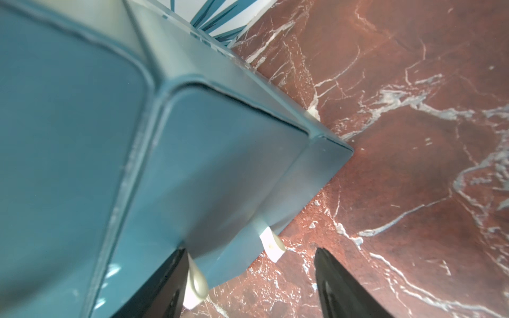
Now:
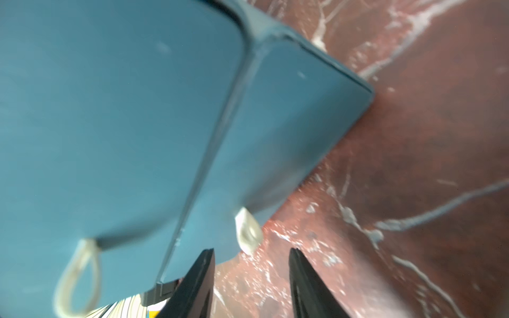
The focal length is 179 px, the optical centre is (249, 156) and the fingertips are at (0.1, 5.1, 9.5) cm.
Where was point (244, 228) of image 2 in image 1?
[270, 242]
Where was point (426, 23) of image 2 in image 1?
[379, 115]
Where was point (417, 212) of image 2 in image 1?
[382, 223]
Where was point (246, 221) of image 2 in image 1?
[272, 236]
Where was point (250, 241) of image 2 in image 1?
[276, 253]
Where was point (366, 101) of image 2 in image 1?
[350, 156]
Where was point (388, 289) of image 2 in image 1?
[368, 275]
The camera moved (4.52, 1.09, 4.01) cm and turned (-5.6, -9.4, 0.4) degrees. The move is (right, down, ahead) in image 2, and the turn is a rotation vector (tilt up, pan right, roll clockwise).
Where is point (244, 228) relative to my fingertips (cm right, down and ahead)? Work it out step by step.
Same point in image 1: (270, 242)
Lens distortion: small
Without the rotation = (270, 242) rotated by (5.6, 9.4, -0.4) degrees = (300, 224)
Shift in x = 300 − 244 = 56 px
Pixels from centre = 300 − 249 = 51 px
Depth = (focal length × move right − pixels from centre × move ahead) / shift = (179 × 4.52 − 51 × 4.01) / 56 = (809.08 − 204.51) / 56 = 604.57 / 56 = 10.8 cm
Right of the camera ≈ -0.3 cm
Down from the camera ≈ 4.1 cm
From the fingertips = (right, down, depth) − fingertips = (-0.3, 4.1, 10.8) − (0.1, 5.1, 9.5) = (-0.4, -1.0, 1.3) cm
Would the fingertips close on that exact spot? no
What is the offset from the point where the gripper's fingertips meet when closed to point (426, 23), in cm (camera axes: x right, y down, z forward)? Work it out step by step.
Same point in image 1: (379, 115)
Lens distortion: small
Without the rotation = (379, 115) rotated by (5.6, 9.4, -0.4) degrees = (435, 87)
Shift in y = 87 − 23 = 64 px
Pixels from centre = 87 − 156 = -69 px
Depth = (focal length × move down − pixels from centre × move ahead) / shift = (179 × 1.09 − (-69) × 4.01) / 64 = (195.11 − (-276.69)) / 64 = 471.8 / 64 = 7.4 cm
Right of the camera ≈ 7.3 cm
Down from the camera ≈ -5.1 cm
From the fingertips = (right, down, depth) − fingertips = (7.3, -5.1, 7.4) − (0.1, 5.1, 9.5) = (7.2, -10.2, -2.1) cm
Would the fingertips close on that exact spot? no
